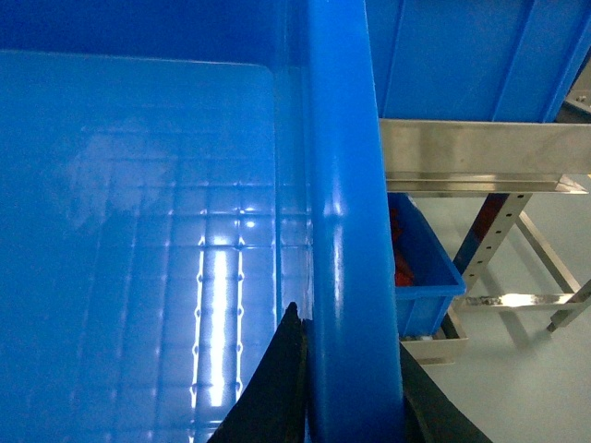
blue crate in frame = YES
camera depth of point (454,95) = 454 mm
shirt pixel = no shirt in this image
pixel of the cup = cup not visible
